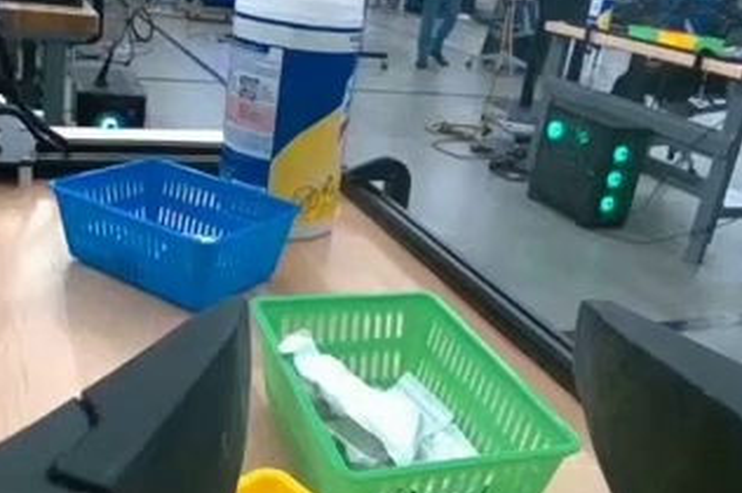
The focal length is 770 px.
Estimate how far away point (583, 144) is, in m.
3.061
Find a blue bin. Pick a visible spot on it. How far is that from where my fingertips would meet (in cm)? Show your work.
Where the fingertips would meet: pixel (407, 348), depth ≈ 10.9 cm
Blue bin: pixel (181, 242), depth ≈ 51.1 cm
Ahead = object depth − fingertip depth = 51.1 − 10.9 = 40.2 cm
Right of the fingertips ≈ -11.2 cm
Down from the fingertips ≈ -0.2 cm
Distance = √(ahead² + right² + down²) = √(40.2² + (-11.2)² + (-0.2)²) = 41.7 cm
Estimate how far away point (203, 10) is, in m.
4.097
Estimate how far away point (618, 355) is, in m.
0.090
